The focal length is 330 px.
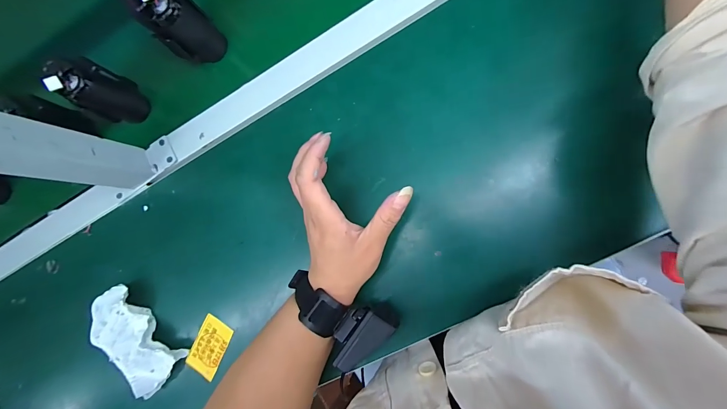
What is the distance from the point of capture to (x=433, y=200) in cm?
34.5

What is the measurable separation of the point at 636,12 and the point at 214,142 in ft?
1.448

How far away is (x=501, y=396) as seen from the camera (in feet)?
0.685

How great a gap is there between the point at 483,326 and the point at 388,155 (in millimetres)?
185

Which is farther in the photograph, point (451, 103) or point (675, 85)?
point (451, 103)

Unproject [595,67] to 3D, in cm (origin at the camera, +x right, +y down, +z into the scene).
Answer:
(21.0, -12.4, 29.5)

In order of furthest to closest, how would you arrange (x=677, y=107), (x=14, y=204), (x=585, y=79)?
1. (x=14, y=204)
2. (x=585, y=79)
3. (x=677, y=107)

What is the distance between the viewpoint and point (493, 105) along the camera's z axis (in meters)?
0.330

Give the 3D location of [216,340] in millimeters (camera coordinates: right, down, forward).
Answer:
(-168, 156, 374)

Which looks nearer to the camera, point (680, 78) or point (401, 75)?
point (680, 78)

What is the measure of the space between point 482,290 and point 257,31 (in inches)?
15.85

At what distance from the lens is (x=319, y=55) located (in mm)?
361

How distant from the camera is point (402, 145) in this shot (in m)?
0.344

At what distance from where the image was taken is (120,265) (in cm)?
41.3

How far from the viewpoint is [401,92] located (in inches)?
13.46

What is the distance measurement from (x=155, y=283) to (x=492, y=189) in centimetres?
41.0

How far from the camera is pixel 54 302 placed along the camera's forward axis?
0.461 metres

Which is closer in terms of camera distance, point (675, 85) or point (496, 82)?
point (675, 85)

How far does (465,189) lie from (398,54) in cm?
15.8

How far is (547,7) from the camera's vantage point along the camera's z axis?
1.042ft

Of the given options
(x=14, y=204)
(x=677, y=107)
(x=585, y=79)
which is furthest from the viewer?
(x=14, y=204)

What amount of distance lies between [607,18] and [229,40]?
1.320 ft

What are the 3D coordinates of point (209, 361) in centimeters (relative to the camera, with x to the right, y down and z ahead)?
(-17.7, 18.0, 37.4)
